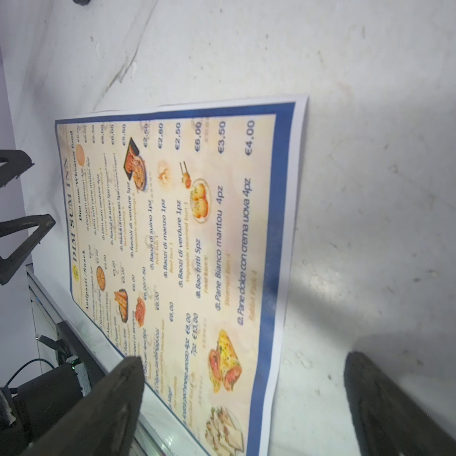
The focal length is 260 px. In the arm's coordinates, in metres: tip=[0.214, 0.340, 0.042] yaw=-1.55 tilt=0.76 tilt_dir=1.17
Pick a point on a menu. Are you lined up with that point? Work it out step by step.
Menu: at (179, 179)
Going straight down, the gripper lands at: (285, 333)
Gap right in the picture ~ -0.072 m
Gap up in the picture ~ 0.064 m
Picture right, in the arm's axes = (cos(yaw), sin(yaw)) = (cos(-1.55), sin(-1.55)) = (0.021, -1.000)
Picture up, in the arm's axes = (-sin(yaw), cos(yaw)) = (1.000, 0.021)
Move = gap right * picture right + gap up * picture up = -0.072 * (0.021, -1.000) + 0.064 * (1.000, 0.021) = (0.062, 0.073) m
New position = tip + move = (0.214, 0.340) + (0.062, 0.073) = (0.276, 0.413) m
Length of the move = sqrt(0.062**2 + 0.073**2) = 0.096 m
Lined up (within 0.02 m)? 0.096 >= 0.02, so no
